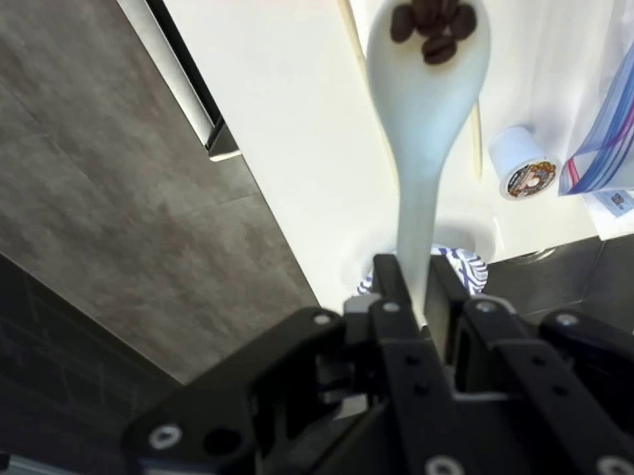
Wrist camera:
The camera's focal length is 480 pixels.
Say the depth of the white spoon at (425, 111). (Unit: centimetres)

15.6cm

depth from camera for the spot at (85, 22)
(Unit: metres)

1.155m

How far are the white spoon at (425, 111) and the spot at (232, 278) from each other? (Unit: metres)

2.030m

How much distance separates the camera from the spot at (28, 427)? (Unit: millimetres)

3177mm

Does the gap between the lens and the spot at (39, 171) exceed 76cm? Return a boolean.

true

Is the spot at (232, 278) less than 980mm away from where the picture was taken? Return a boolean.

false

